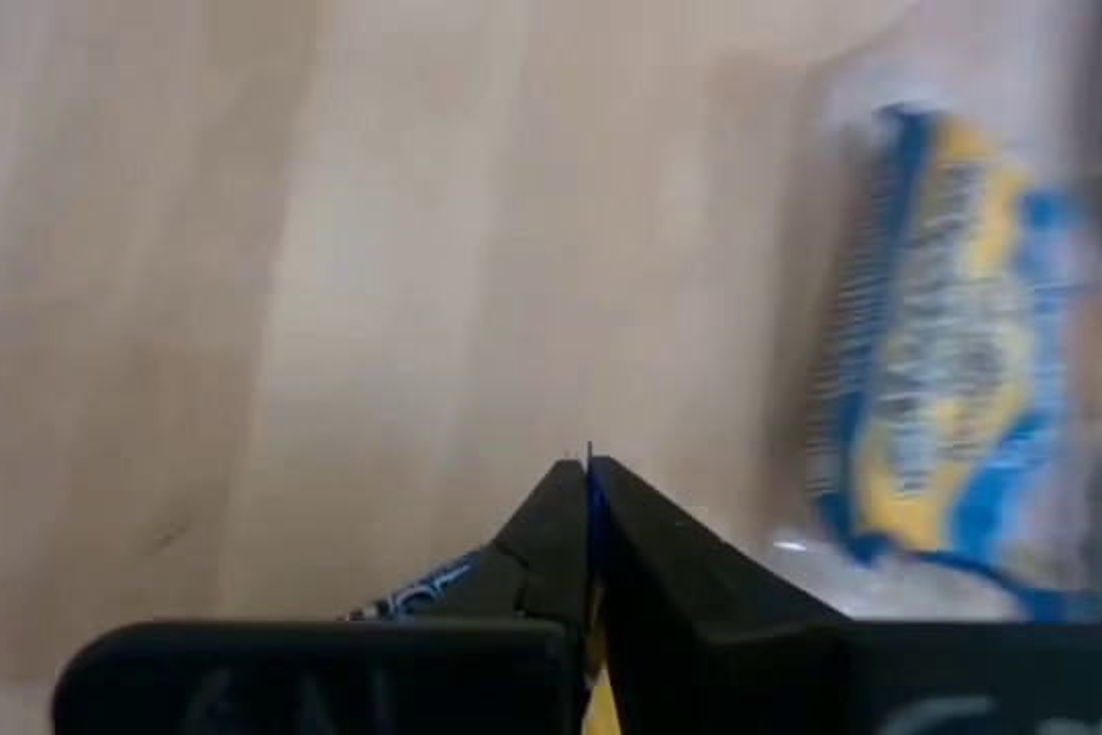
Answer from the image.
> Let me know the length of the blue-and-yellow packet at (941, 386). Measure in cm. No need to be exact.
I'd put the blue-and-yellow packet at (941, 386) at 13 centimetres.
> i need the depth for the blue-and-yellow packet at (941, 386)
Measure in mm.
179 millimetres, roughly.
